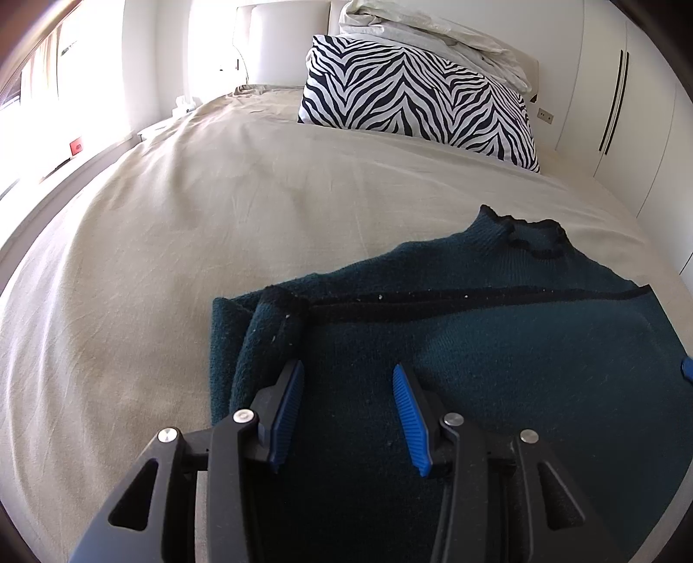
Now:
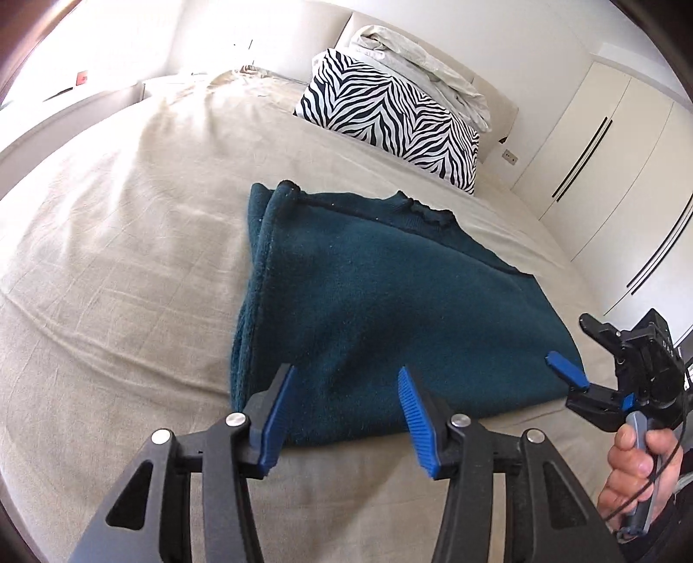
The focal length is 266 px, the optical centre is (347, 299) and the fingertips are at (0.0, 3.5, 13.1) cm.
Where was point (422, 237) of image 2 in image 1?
[543, 300]
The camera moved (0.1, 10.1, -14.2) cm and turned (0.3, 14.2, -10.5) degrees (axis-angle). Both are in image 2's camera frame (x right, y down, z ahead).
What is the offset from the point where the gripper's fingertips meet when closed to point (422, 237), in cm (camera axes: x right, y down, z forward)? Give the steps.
Match in image 1: (543, 300)
Lens distortion: too large to triangulate
Estimated depth ≈ 31.8 cm
Right of the camera ≈ 9.4 cm
Down from the camera ≈ -7.8 cm
Offset = (right, down, depth) - fingertips = (9.4, -7.8, 31.8) - (0.0, 3.5, 13.1) = (9.4, -11.3, 18.7) cm
Between the fingers? no
